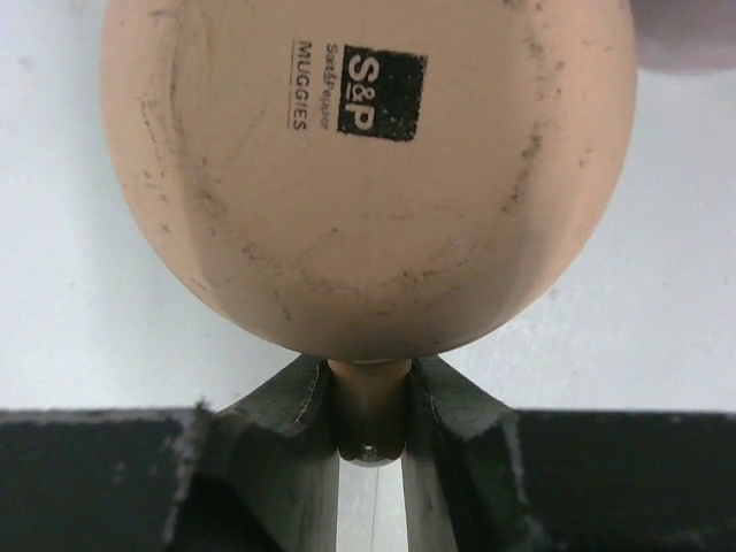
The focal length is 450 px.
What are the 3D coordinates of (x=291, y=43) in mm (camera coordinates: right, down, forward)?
(-12, -35, 65)

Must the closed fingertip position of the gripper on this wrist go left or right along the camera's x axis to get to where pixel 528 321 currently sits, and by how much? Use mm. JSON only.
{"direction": "right", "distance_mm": 58}

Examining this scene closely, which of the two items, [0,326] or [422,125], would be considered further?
[0,326]

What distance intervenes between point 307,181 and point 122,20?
38 mm

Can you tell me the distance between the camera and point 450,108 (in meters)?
0.067

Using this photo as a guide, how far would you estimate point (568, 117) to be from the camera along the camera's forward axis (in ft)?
0.223

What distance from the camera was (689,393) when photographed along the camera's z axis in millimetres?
173

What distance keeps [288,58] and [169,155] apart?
0.95 inches

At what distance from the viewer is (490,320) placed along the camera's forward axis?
0.268ft

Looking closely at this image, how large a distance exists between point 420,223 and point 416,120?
16 mm

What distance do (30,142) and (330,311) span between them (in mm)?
137

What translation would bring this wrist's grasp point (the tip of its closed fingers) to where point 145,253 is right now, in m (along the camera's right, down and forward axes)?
(-0.080, -0.026, 0.010)

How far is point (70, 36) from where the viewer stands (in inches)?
5.34

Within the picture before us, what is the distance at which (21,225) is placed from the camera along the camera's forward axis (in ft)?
0.515

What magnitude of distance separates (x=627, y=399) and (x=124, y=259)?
0.197 meters

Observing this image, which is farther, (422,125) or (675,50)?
(675,50)

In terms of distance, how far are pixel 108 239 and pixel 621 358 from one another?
0.631ft

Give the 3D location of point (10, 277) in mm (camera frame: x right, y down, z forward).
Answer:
(-134, 0, 164)

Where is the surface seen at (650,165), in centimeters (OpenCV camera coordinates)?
(8.9, -3.7, 14.3)

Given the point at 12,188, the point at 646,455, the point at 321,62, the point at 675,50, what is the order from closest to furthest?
the point at 646,455 < the point at 321,62 < the point at 675,50 < the point at 12,188

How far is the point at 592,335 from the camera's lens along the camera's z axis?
0.542 feet

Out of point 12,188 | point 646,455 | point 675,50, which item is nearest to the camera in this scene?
point 646,455

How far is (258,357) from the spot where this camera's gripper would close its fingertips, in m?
0.050

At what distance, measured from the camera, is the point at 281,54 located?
0.066 meters

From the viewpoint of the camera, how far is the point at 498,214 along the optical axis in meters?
0.071

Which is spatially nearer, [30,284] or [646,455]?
[646,455]

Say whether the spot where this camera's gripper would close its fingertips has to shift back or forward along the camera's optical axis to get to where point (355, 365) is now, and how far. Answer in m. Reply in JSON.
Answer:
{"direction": "back", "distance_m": 0.050}
